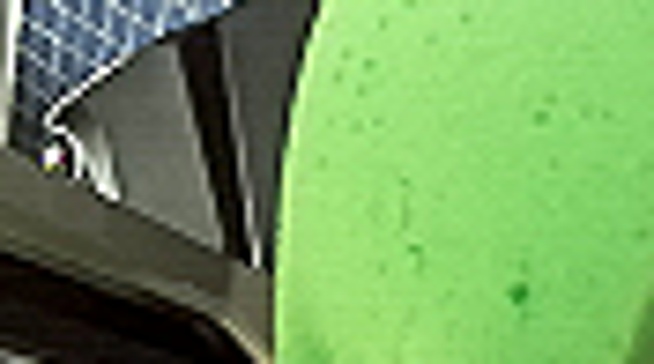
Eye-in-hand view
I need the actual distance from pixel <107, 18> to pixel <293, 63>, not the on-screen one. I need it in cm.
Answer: Straight line: 62.4 centimeters.
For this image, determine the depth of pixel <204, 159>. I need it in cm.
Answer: Close to 55.4 centimeters.
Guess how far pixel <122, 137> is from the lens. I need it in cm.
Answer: I'd say 60.5 centimeters.
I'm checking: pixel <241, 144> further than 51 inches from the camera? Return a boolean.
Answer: false
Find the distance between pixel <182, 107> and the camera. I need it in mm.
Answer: That's 559 millimeters.
